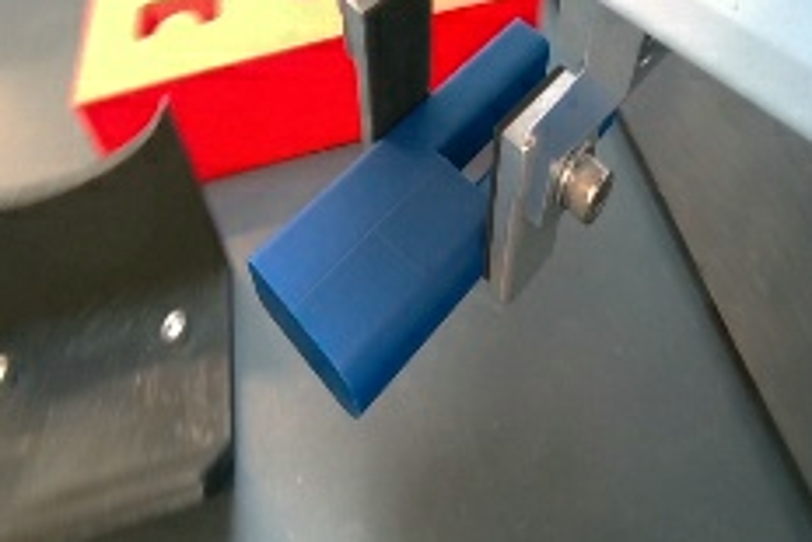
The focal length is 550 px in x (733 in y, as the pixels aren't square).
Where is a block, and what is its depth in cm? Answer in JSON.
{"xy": [372, 264], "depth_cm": 12.5}
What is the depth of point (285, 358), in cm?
23.9
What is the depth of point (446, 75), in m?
0.29
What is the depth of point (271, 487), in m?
0.21
